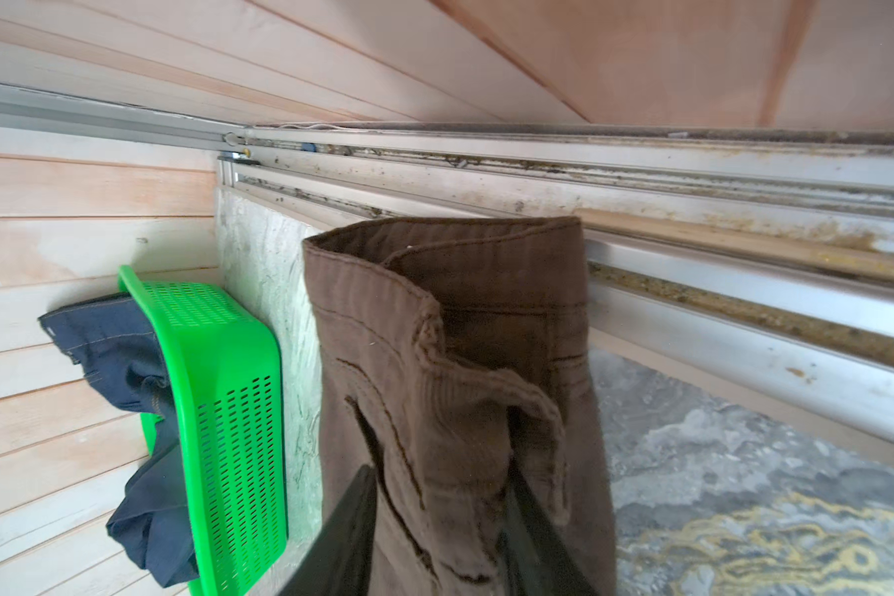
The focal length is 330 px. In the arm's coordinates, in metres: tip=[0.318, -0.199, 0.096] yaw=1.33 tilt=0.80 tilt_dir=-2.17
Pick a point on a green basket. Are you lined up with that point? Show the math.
Green basket: pixel (225, 386)
Spot straight below the gripper: (551, 380)
Error right in the picture ≈ -0.265 m
Error up in the picture ≈ -0.070 m
Picture right, in the arm's axes = (cos(yaw), sin(yaw)) = (cos(1.33), sin(1.33)) = (0.238, 0.971)
Picture up, in the arm's axes = (-sin(yaw), cos(yaw)) = (-0.971, 0.238)
Move = error right * picture right + error up * picture up = -0.265 * (0.238, 0.971) + (-0.070) * (-0.971, 0.238) = (0.005, -0.274) m
Goal = tip + move = (0.318, -0.199) + (0.005, -0.274) = (0.323, -0.473) m
Distance to move = sqrt(0.005^2 + (-0.274)^2) = 0.274 m
Lined up (within 0.02 m)? 0.274 >= 0.02, so no
